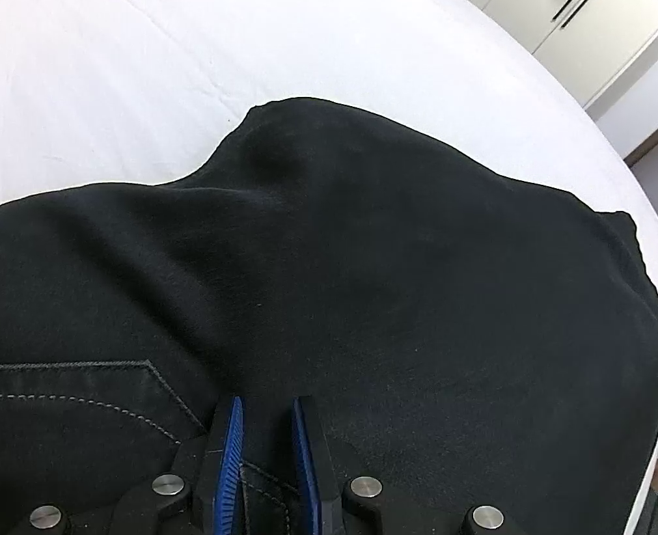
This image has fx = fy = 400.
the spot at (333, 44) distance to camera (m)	0.321
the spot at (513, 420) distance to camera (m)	0.154
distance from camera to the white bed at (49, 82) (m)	0.158
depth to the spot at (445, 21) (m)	0.667
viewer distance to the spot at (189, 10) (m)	0.254
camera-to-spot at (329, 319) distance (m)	0.135
